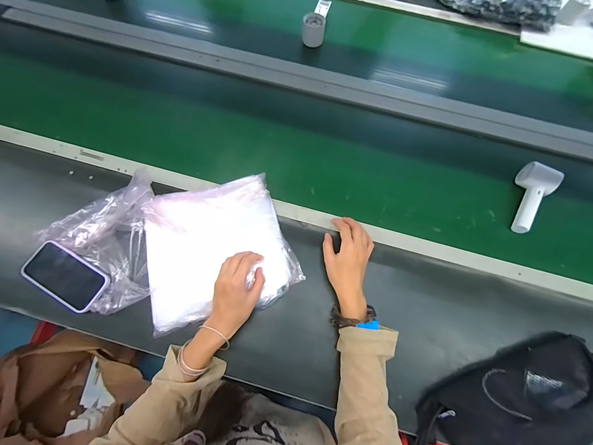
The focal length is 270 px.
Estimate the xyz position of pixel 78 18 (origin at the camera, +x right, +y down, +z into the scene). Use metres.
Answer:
(-0.599, -0.560, 0.731)

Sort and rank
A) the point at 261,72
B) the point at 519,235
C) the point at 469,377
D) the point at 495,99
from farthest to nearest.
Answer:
1. the point at 495,99
2. the point at 261,72
3. the point at 519,235
4. the point at 469,377

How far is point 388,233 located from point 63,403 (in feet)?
4.145

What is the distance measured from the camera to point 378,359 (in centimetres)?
44.6

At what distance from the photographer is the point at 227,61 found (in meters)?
0.717

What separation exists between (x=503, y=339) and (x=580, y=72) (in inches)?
31.53

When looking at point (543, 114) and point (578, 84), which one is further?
point (543, 114)

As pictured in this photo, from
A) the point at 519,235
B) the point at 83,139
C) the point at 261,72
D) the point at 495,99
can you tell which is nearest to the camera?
the point at 519,235

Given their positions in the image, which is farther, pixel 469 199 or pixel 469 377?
pixel 469 199

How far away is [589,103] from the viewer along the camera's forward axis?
75.2cm

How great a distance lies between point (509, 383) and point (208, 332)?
1.632 ft

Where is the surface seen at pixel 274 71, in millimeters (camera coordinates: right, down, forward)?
(-58, -405, 712)

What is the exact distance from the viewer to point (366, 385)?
1.330ft

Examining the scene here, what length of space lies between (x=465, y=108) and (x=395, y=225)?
0.605 metres

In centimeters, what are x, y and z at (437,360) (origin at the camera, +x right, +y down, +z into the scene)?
(25.1, 24.6, 47.2)

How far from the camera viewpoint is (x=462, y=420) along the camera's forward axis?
406 mm

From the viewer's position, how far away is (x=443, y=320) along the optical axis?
484 millimetres

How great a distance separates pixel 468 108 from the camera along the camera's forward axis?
87.2 centimetres

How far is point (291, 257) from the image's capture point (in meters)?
0.516

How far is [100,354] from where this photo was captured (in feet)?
2.711

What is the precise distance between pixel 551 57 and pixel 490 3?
0.773 feet

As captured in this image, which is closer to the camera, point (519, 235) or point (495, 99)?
point (519, 235)

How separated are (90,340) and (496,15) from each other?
1.535m
